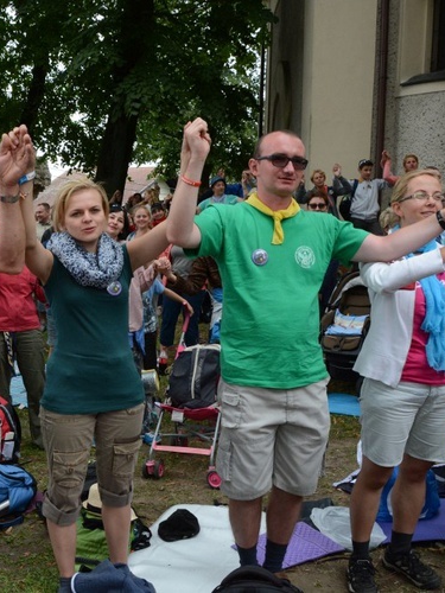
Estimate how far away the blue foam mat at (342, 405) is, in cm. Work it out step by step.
Edges: (328, 403), (359, 406)
Physical size ~ 30.8 cm
Size in the image = sqrt((359 - 328)**2 + (406 - 403)**2) = 31 px
Focal length ~ 720 px
Depth = focal length * physical size / size in the image = 720 * 30.8 / 31 = 715.4 cm
